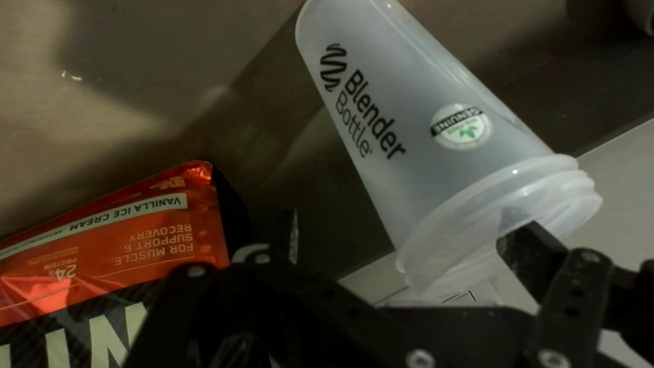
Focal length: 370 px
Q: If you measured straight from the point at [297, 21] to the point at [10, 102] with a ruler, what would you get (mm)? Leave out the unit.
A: 178
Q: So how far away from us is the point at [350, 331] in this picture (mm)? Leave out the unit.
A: 79
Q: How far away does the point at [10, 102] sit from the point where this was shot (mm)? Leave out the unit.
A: 217
